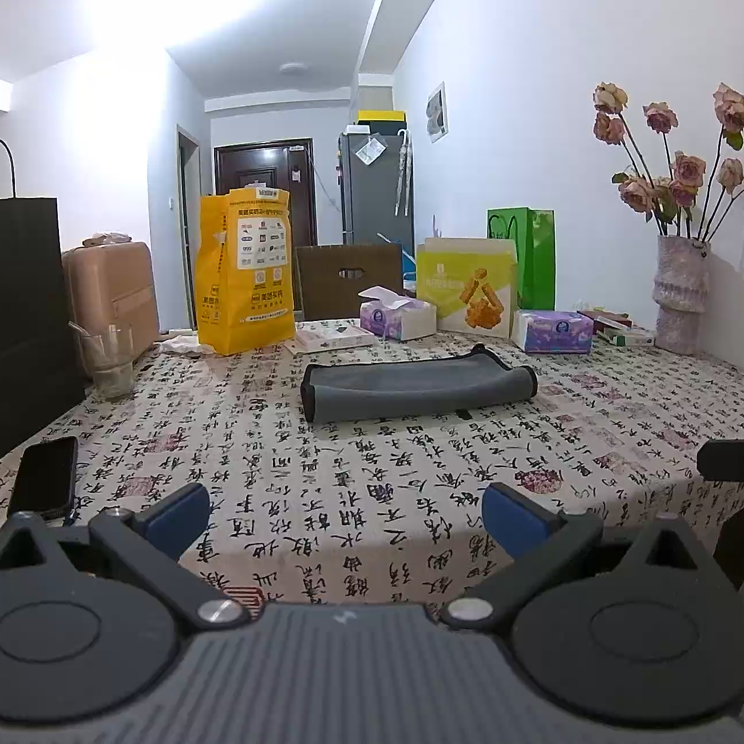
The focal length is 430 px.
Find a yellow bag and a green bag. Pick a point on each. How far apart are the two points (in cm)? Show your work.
Yellow bag: pixel (244, 272), depth ≈ 74.6 cm
Green bag: pixel (524, 257), depth ≈ 82.3 cm
Offset in the image plane ≈ 56.5 cm
Depth offset = 82.3 − 74.6 = 7.7 cm
Straight-line distance = √(offset in the image plane² + depth offset²) = √(56.5² + 7.7²) = 57.0 cm
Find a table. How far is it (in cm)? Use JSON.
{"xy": [292, 458], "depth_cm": 41.7}
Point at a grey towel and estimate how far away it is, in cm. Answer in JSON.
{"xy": [414, 390], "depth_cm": 54.4}
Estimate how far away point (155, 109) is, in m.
2.601
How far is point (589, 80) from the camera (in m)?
0.902
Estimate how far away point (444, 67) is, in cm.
202.8
